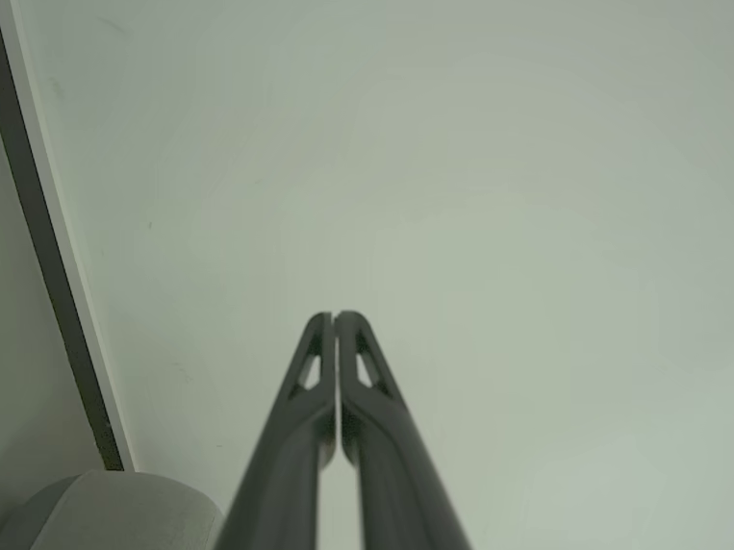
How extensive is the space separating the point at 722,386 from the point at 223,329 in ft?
3.025

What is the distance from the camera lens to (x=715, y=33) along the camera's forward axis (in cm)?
63.7

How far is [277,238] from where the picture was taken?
28.90 inches

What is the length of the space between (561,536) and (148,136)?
118.5 cm

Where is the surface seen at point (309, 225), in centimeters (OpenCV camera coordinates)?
(-9.0, -7.7, 72.8)

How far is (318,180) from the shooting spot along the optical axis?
696mm

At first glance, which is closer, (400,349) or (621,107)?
(621,107)

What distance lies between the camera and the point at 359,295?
0.788 metres

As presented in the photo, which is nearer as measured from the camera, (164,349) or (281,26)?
(281,26)

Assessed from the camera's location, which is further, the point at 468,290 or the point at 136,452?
the point at 136,452

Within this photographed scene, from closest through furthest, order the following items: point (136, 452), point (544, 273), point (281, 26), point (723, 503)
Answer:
point (281, 26)
point (544, 273)
point (136, 452)
point (723, 503)

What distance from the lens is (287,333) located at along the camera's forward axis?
2.667 ft

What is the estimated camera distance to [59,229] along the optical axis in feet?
2.278

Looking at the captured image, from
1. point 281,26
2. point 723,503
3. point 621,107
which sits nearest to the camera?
point 281,26

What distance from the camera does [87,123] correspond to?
0.640 meters

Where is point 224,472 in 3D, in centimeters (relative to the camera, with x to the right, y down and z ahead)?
(-30.3, 42.4, 96.7)

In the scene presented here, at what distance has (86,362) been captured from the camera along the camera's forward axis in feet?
2.675

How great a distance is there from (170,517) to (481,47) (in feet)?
2.522

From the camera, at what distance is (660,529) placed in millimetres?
1084

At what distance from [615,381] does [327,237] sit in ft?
1.953

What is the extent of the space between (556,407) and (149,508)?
0.730 meters

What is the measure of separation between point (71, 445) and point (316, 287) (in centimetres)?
56.2

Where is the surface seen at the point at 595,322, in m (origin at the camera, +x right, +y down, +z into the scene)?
(0.391, 0.082, 0.833)
